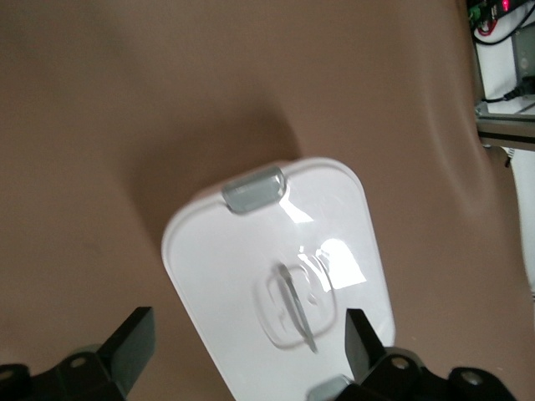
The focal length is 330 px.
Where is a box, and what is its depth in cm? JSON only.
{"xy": [218, 251], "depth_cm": 34.8}
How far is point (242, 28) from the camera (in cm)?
42.9
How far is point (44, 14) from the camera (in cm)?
37.7
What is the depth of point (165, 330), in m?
0.53
